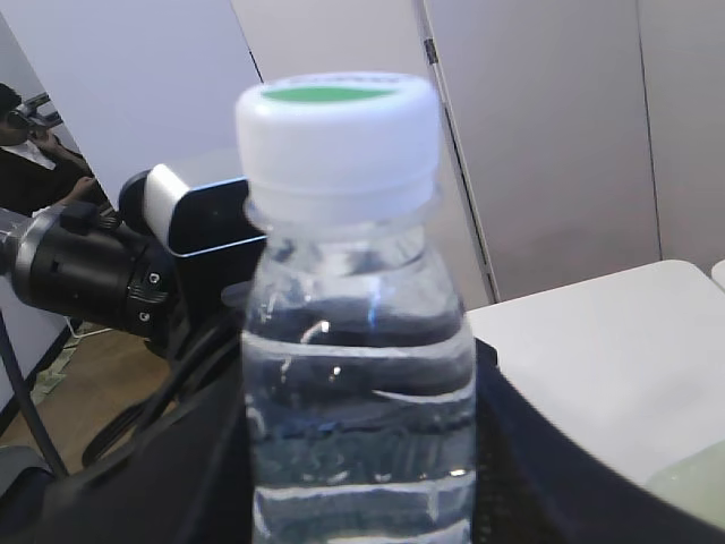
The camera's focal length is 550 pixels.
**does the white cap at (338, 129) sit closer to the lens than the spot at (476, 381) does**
yes

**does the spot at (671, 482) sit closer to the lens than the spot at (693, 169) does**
yes

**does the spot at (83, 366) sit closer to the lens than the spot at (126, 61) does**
no

